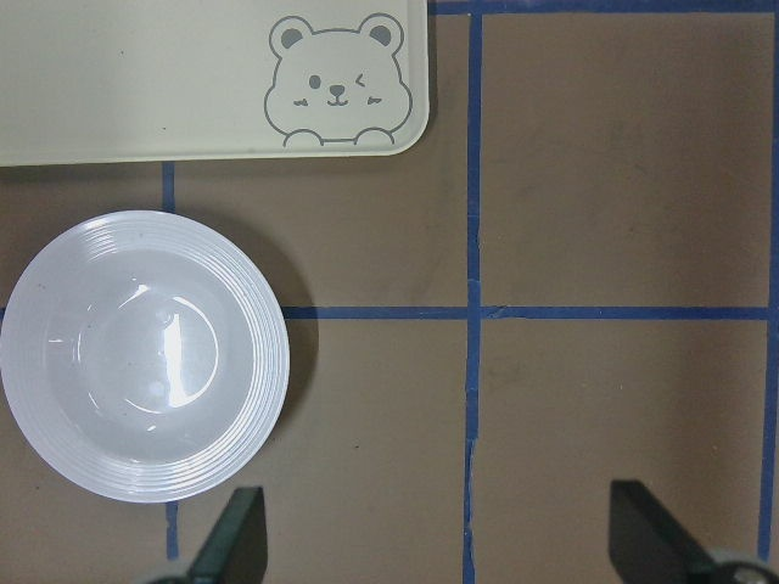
<question>So is the tray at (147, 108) left of the fingers, or right of them?</question>
<answer>left</answer>
<question>Say whether the arm needs to shift left or right to align with the round plate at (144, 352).</question>
<answer>left</answer>
<question>Report the tray's offset above or below the gripper's aim line in the end effector's frame. Measure in cm. Number only. Positive means up.</question>
<answer>17.6</answer>
<question>How far does the hand have to reach forward to get level with the tray? Measure in cm. Number only.</question>
<answer>30.0</answer>
